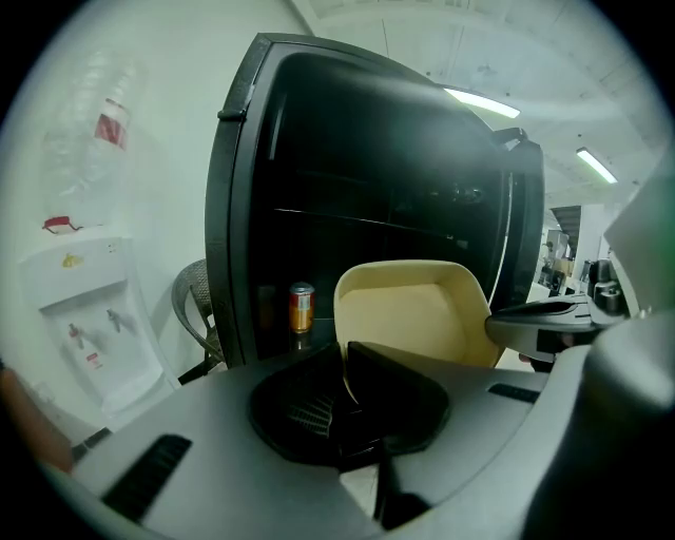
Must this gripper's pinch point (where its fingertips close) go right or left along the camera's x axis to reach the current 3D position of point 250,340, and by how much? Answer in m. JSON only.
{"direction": "left", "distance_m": 0.084}

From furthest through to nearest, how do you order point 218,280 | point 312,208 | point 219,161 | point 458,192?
point 312,208 > point 458,192 > point 218,280 > point 219,161

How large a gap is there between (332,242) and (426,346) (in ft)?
1.09

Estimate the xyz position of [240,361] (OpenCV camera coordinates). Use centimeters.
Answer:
(-9.2, 8.7, 12.0)

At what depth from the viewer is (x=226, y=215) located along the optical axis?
9.1cm

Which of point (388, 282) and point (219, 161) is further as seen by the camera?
point (388, 282)

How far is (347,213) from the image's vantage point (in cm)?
41.0

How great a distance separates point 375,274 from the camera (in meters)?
0.15

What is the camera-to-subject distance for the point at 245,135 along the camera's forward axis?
0.08 meters

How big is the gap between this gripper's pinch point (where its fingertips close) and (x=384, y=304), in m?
0.06

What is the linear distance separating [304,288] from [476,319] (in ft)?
1.01

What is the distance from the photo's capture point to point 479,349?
0.13 m

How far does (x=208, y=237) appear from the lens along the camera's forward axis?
9.1 cm

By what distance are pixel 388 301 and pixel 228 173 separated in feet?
0.57

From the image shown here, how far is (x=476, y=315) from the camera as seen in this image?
5.57 inches

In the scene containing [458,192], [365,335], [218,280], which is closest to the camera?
[218,280]

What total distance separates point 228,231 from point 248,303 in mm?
55

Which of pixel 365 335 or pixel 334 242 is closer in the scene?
pixel 365 335

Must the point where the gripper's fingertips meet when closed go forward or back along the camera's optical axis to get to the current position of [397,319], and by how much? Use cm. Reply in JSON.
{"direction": "forward", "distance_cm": 4.1}

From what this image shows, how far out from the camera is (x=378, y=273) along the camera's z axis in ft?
0.48

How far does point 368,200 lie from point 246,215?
367 millimetres

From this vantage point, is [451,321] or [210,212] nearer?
[210,212]

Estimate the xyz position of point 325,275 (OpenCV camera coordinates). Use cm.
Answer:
(-4.1, 2.4, 44.0)

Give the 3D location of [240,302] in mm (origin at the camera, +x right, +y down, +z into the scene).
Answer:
(-76, 27, 109)

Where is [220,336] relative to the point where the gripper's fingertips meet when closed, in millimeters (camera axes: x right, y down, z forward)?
(-110, 7, 1)

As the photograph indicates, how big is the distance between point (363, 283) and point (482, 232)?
0.23 m

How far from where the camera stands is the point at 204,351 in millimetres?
583
